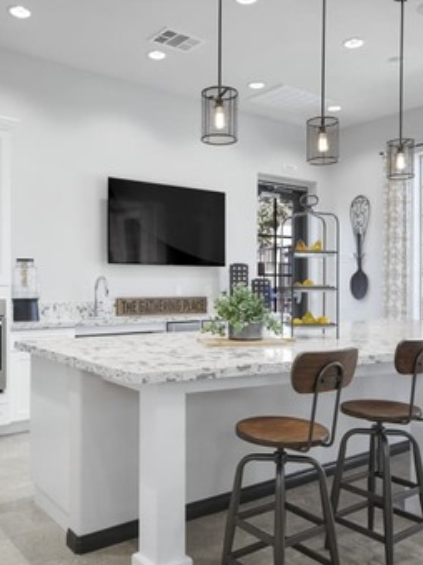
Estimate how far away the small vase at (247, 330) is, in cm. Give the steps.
Endpoints: (227, 332), (263, 331)
Real span: about 18.3 cm
Apparent span = sqrt((263 - 227)^2 + (332 - 331)^2) = 36 px
Focal length: about 550 px
Depth = focal length * real span / apparent span = 550 * 18.3 / 36 = 279.6 cm
